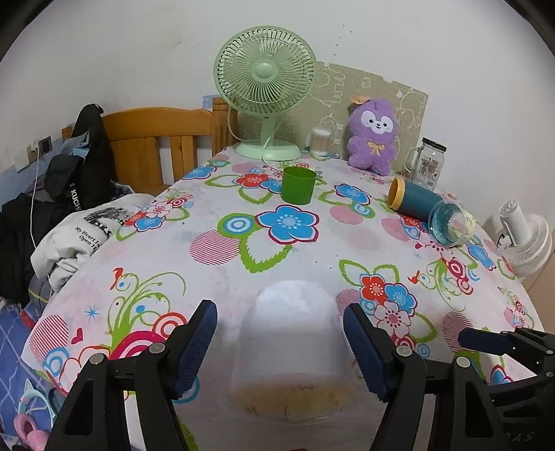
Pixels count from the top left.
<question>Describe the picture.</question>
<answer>A dark two-jawed gripper is over a table with a floral cloth, with a blurry white object between its jaws and a fan, a plush toy and several small containers further back.</answer>
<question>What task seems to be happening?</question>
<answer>The gripper seems to be picking up or moving a white object over the table.</answer>
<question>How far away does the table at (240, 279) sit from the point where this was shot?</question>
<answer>20.7 cm</answer>
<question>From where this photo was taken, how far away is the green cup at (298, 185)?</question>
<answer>32.8 cm</answer>
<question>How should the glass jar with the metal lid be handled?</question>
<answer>Grip it gently but firmly around the body and keep it upright, since glass can break.</answer>
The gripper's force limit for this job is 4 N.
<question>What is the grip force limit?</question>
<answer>The grip force limit is 4 N.</answer>
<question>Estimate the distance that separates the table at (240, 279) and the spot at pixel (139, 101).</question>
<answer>82.0 cm</answer>
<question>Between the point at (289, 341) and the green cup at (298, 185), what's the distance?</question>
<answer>26.0 cm</answer>
